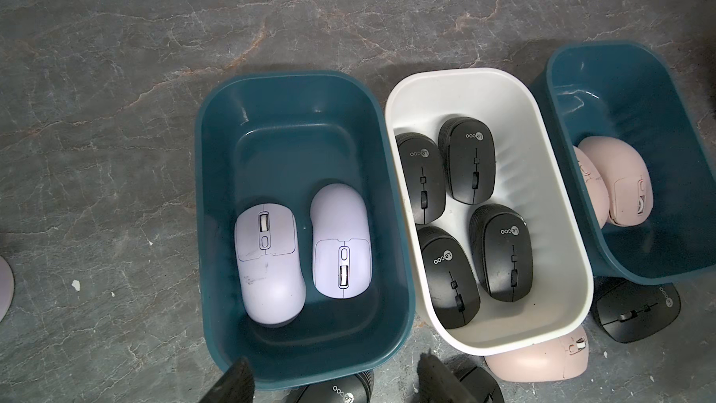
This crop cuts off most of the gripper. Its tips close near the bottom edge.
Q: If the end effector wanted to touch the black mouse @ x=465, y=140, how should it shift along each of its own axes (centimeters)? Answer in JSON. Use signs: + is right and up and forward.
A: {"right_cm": 14.1, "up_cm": 3.5, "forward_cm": 23.7}
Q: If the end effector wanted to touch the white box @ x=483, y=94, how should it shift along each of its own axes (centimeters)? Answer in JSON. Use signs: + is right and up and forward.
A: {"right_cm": 16.2, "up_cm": 7.8, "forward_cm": 26.0}
